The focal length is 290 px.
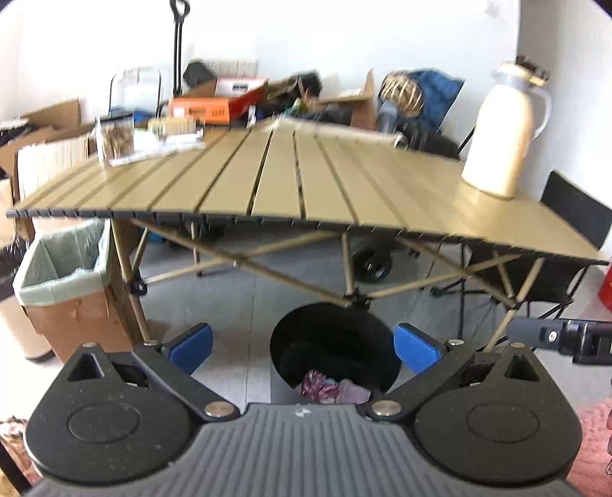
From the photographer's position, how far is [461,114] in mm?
1209

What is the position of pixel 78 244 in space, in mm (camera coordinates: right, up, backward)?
(-554, 28, -538)

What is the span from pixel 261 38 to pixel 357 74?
470mm

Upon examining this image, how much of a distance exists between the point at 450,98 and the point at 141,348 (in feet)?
4.511

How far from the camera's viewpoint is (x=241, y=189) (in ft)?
1.165

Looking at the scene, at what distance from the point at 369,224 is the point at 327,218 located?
0.048 m

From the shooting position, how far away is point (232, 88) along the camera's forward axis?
3.193 feet

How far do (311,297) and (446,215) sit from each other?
2.049ft

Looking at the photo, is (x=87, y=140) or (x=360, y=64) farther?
(x=360, y=64)

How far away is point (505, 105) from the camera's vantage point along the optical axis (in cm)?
44.2

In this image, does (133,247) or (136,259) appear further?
(133,247)

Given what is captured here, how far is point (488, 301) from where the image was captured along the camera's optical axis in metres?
1.008

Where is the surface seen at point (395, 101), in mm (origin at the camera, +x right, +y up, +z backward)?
(393, 667, -1069)

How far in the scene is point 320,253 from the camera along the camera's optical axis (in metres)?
1.163

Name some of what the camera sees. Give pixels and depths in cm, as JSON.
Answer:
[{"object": "table", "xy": [290, 179], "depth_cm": 40.6}, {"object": "black bin", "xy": [332, 355], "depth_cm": 59.9}]

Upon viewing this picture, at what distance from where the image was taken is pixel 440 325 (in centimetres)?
87.9

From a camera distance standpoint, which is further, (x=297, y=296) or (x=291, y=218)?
(x=297, y=296)

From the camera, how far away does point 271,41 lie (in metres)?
1.016
